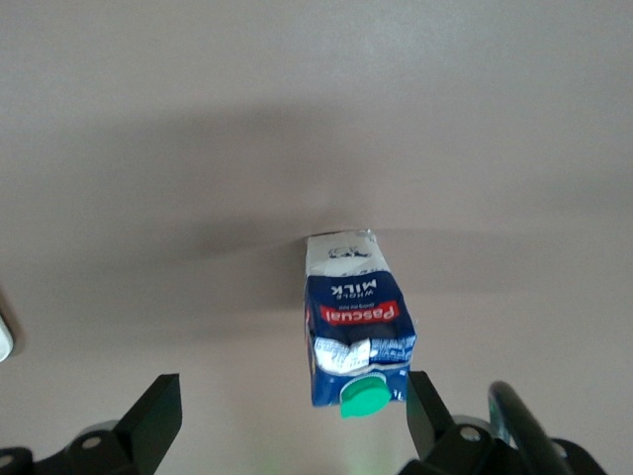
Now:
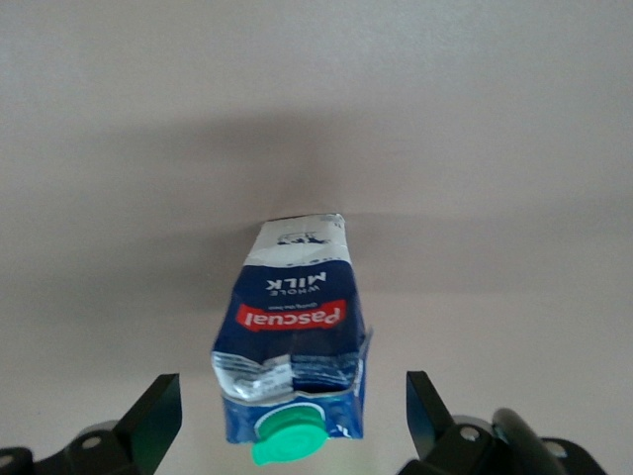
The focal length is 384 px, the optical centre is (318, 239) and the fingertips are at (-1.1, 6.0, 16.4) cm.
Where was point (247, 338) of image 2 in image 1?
[333, 329]
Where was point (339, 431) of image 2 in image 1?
[394, 396]
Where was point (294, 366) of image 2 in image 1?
[372, 347]
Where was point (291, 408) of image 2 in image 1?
[366, 378]
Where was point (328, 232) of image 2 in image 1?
[367, 246]
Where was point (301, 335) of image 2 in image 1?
[369, 327]
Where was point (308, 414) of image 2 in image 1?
[378, 381]
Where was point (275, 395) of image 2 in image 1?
[357, 368]
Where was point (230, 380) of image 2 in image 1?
[329, 358]
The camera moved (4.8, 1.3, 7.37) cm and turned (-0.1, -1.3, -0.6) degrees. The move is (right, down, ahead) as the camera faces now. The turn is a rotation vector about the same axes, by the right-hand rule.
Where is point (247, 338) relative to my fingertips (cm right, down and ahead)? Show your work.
Same point in image 1: (333, 329)
Lens distortion: small
With the camera's turn undone = (333, 329) rotated by (0.1, 1.3, 0.6) degrees = (341, 329)
Parallax in x = 341 - 247 = 94 px
Pixels from centre = 341 - 318 = 23 px
Depth = (focal length · move right - pixels from centre · move ahead) / parallax = (384 · 4.8 - 23 · 7.37) / 94 = (1843.2 - 169.51) / 94 = 1673.69 / 94 = 17.8 cm
Right of the camera = (x - centre x) · depth / focal length = (247 - 318) · 17.8 / 384 = -3.3 cm
Down from the camera = (y - centre y) · depth / focal length = (338 - 239) · 17.8 / 384 = 4.6 cm
Offset = (right, down, depth) - fingertips = (-3.3, 4.6, 17.8) - (-1.1, 6.0, 16.4) = (-2.2, -1.4, 1.4) cm
Would the fingertips close on that exact spot? no
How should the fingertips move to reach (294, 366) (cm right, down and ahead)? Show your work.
Same point in image 1: (372, 347)
Lens distortion: small
With the camera's turn undone = (372, 347) rotated by (0.1, 1.3, 0.6) degrees = (380, 347)
Parallax in x = 380 - 294 = 86 px
Pixels from centre = 380 - 318 = 62 px
Depth = (focal length · move right - pixels from centre · move ahead) / parallax = (384 · 4.8 - 62 · 7.37) / 86 = (1843.2 - 456.94) / 86 = 1386.26 / 86 = 16.1 cm
Right of the camera = (x - centre x) · depth / focal length = (294 - 318) · 16.1 / 384 = -1.0 cm
Down from the camera = (y - centre y) · depth / focal length = (366 - 239) · 16.1 / 384 = 5.3 cm
Offset = (right, down, depth) - fingertips = (-1.0, 5.3, 16.1) - (-1.1, 6.0, 16.4) = (0.1, -0.7, -0.3) cm
Would the fingertips close on that exact spot? yes
